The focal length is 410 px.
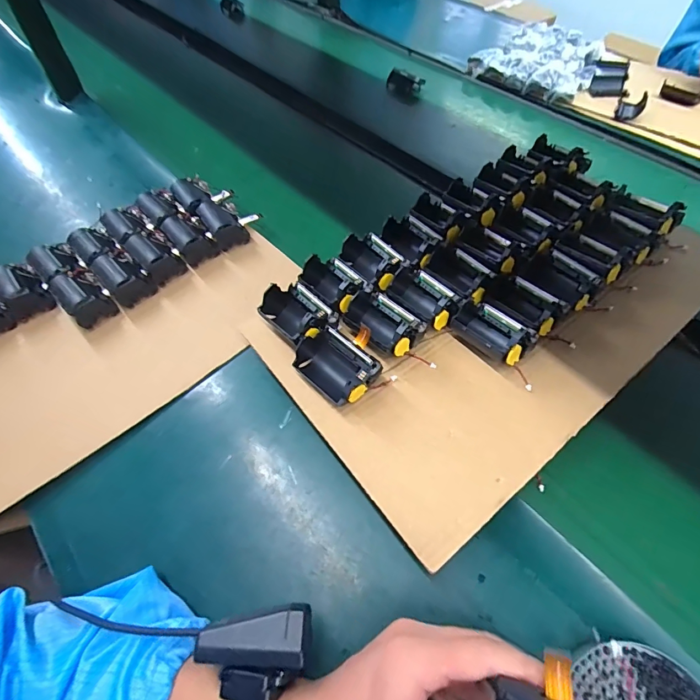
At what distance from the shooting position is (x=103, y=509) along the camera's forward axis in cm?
40.0

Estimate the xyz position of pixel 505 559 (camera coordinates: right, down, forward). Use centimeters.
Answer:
(13.3, 17.9, 34.8)

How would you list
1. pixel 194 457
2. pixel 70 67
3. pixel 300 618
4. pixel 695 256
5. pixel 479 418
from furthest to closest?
pixel 70 67
pixel 695 256
pixel 194 457
pixel 479 418
pixel 300 618

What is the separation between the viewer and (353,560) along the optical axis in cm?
35.6

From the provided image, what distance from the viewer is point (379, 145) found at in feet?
2.268

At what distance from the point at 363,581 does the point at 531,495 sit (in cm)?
17.5

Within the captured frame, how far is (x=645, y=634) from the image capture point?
1.013ft

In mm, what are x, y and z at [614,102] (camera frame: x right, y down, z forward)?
(492, -460, 750)

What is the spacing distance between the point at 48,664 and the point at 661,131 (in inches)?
40.68

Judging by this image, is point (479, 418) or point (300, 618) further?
point (479, 418)

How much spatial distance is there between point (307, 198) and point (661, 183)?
0.573m

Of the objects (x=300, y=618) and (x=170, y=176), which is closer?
(x=300, y=618)

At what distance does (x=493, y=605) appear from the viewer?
0.331 meters

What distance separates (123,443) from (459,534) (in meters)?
0.347

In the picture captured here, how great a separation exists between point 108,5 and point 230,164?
0.767 m

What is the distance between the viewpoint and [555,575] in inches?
13.37

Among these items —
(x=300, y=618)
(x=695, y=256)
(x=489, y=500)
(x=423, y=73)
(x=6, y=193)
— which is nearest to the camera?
(x=300, y=618)

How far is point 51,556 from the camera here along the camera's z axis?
1.247ft

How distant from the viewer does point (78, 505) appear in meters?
0.404

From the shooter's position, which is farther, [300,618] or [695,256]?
[695,256]

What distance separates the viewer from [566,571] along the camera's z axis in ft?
1.110

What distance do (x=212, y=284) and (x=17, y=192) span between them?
370 mm

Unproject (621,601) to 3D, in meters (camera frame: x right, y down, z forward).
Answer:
(0.212, 0.196, 0.317)
